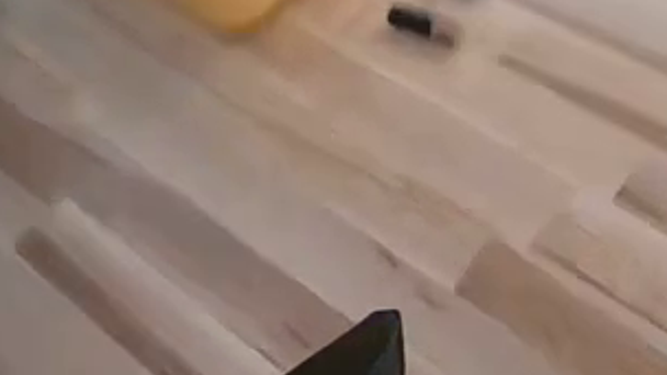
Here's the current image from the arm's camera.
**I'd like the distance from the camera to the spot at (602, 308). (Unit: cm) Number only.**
35.3

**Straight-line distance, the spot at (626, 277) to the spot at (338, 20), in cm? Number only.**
25.7

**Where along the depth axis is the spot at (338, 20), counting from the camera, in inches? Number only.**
19.4

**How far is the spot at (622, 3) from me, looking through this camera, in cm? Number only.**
42.9

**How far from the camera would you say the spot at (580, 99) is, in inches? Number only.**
16.1

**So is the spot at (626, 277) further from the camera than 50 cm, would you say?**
No.

